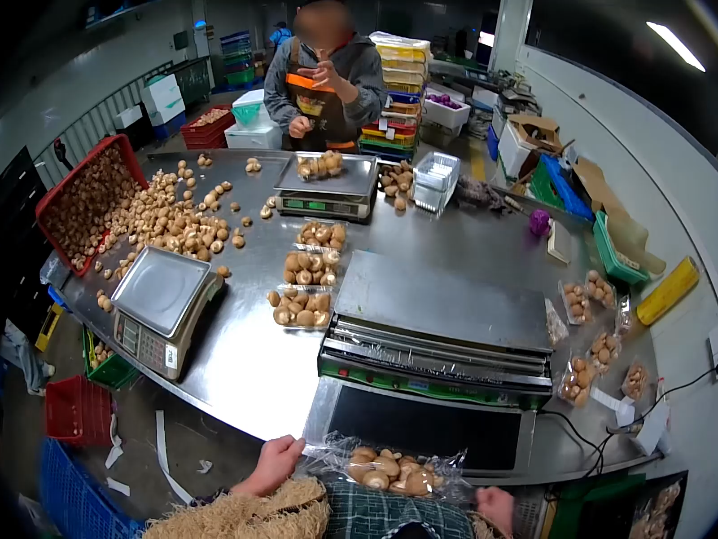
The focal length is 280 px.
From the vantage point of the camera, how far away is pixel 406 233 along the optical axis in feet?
3.02

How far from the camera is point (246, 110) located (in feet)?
6.27

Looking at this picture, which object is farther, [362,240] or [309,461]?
[362,240]

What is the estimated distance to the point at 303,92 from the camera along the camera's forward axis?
903 millimetres

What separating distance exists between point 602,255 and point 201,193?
1848 mm

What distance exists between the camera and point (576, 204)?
1000 millimetres

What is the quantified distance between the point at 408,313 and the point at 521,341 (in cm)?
26.0

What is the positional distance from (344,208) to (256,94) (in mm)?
1942

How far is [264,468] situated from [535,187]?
1767 mm

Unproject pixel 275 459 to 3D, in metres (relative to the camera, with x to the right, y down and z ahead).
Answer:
(-0.134, 0.293, 0.341)

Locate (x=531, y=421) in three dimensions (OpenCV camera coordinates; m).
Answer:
(0.370, 0.329, 0.443)

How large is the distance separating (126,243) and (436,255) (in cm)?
126.5

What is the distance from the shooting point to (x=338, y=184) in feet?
2.95

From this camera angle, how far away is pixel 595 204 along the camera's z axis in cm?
90.3

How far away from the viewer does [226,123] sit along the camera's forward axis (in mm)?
2136

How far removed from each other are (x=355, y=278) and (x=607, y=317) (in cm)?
92.9

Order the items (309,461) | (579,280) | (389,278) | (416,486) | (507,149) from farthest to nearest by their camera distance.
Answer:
(507,149) → (579,280) → (389,278) → (309,461) → (416,486)

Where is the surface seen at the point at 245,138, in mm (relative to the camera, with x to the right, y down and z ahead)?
(-1029, -1172, 2131)

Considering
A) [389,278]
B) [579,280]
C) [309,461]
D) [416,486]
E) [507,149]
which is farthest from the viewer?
[507,149]

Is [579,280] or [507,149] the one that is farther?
[507,149]

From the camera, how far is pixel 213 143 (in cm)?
217.8

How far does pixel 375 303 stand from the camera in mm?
562
